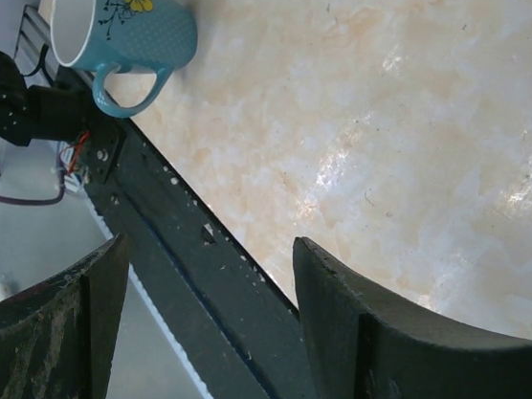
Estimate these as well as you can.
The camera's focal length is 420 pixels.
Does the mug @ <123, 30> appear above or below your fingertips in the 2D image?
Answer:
above
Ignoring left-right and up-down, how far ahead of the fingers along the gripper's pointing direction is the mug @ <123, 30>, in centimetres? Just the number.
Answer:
20.5
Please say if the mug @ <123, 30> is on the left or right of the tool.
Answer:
left
